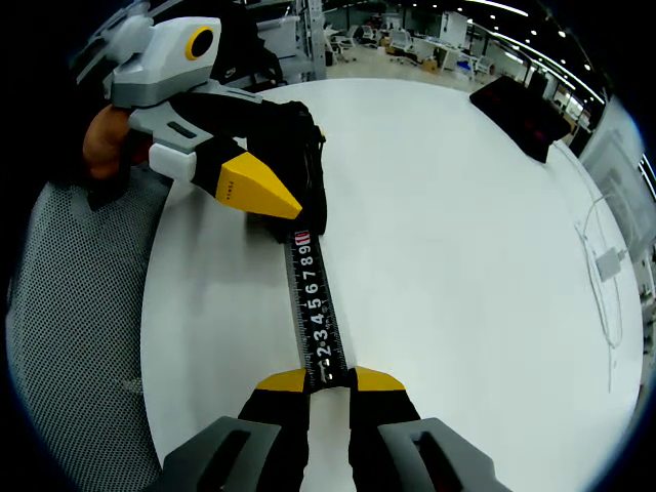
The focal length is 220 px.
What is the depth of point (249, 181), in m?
0.11
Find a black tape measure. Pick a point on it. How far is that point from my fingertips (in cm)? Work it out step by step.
Where the fingertips would meet: pixel (335, 360), depth ≈ 12.5 cm
Black tape measure: pixel (315, 320), depth ≈ 11.5 cm
Forward = object depth − fingertip depth = 11.5 − 12.5 = -1.0 cm
Right of the fingertips ≈ -1.2 cm
Down from the fingertips ≈ -2.9 cm
Straight-line distance = √(forward² + right² + down²) = √((-1.0)² + (-1.2)² + (-2.9)²) = 3.3 cm
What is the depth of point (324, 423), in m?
0.11
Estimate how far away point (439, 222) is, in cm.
16.5
